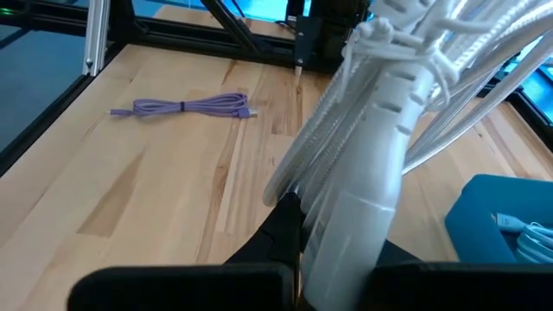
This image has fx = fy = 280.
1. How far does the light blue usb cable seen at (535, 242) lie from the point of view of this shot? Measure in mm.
273 mm
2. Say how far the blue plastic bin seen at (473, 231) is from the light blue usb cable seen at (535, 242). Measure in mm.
62 mm
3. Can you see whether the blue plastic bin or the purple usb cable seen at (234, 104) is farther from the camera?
the purple usb cable
